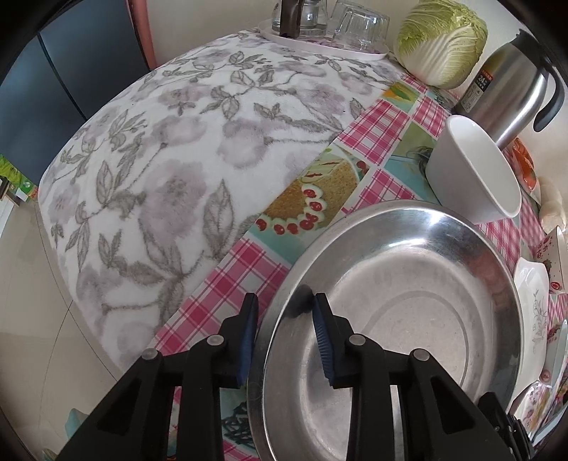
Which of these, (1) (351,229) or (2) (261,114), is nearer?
(1) (351,229)

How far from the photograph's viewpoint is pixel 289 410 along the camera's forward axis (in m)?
0.099

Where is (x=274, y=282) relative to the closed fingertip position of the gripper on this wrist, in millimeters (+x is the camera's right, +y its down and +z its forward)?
(-5, -10, 8)

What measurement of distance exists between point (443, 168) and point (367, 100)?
13.3cm

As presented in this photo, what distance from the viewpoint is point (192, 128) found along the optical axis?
178 millimetres

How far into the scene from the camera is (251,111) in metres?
0.188

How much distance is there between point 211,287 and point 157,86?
0.291 m

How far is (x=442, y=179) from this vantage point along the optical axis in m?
0.150

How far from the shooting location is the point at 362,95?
211mm

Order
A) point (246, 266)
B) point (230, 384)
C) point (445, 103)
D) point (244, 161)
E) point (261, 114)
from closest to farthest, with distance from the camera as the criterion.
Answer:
point (230, 384), point (246, 266), point (244, 161), point (261, 114), point (445, 103)

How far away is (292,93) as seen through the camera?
0.660ft

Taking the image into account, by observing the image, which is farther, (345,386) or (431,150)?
(431,150)

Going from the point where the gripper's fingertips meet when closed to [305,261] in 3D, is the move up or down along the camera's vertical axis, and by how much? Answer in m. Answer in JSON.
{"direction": "up", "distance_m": 0.025}

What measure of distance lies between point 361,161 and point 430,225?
83 millimetres

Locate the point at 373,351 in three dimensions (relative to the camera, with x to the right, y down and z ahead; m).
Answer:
(0.033, 0.040, 0.069)

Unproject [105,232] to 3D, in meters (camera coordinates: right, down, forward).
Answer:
(-0.153, -0.010, 0.142)

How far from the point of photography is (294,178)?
164 millimetres

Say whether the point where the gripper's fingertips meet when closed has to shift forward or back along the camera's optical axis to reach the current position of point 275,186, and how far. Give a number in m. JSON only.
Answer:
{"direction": "forward", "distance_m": 0.030}

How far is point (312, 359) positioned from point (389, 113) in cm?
26.5

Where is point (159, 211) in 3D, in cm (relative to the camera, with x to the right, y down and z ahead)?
(-9.7, -2.5, 15.0)

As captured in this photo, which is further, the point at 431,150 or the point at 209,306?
the point at 431,150

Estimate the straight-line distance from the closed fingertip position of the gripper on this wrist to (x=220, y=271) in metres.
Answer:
0.045

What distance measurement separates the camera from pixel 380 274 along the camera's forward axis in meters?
0.137

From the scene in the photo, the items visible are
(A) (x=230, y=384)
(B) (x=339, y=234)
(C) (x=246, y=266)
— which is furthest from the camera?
(C) (x=246, y=266)

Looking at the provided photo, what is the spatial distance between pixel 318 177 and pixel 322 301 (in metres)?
0.101

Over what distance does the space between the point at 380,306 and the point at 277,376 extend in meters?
0.080

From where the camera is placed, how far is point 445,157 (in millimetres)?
135
